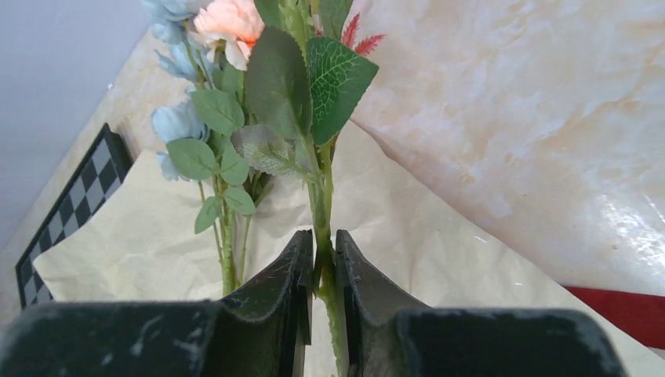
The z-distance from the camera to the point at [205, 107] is 10 in.
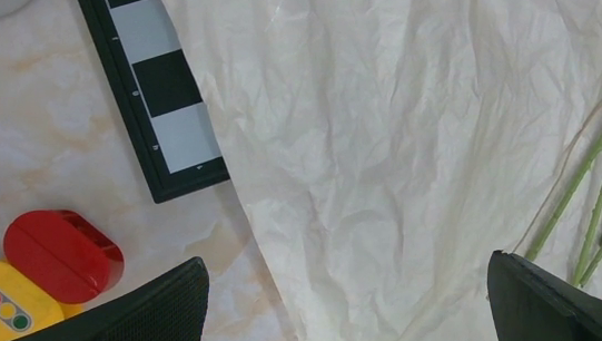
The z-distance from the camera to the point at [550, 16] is 13 in.
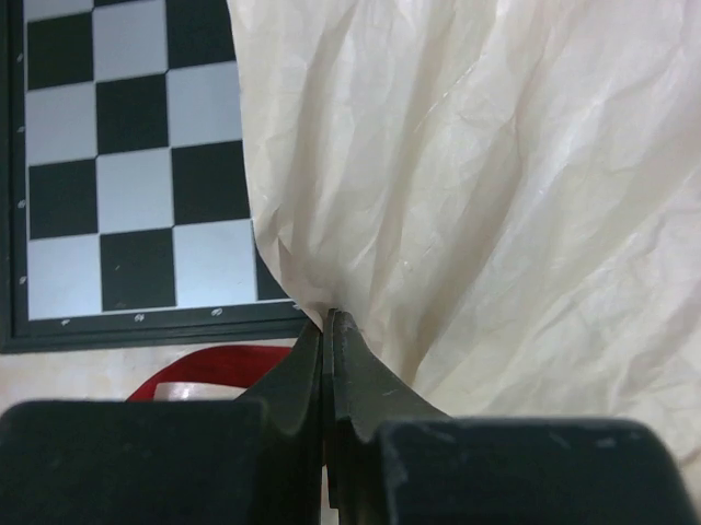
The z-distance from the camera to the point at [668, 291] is 6 in.
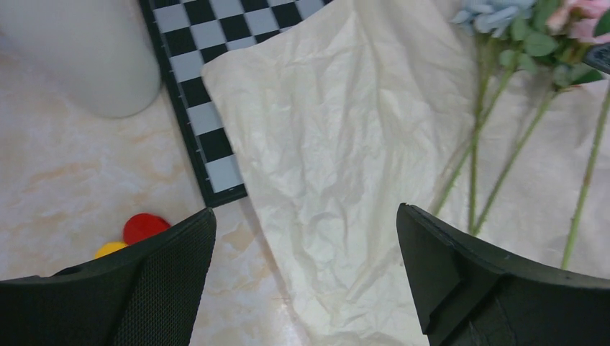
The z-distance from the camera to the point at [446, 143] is 16 in.
